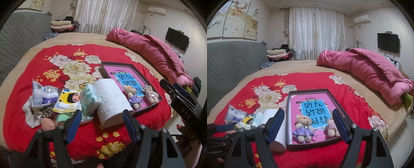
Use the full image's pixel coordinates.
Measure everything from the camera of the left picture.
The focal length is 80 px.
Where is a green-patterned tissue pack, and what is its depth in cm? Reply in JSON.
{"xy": [89, 99], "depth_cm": 18.6}
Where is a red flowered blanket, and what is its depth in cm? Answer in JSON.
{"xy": [39, 67], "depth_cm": 32.1}
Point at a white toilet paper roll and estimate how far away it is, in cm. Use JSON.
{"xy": [111, 99], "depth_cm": 18.7}
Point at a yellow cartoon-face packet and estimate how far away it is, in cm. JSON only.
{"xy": [68, 100], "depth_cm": 20.6}
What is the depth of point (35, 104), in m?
0.138
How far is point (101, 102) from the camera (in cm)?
18.9
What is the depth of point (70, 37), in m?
0.881
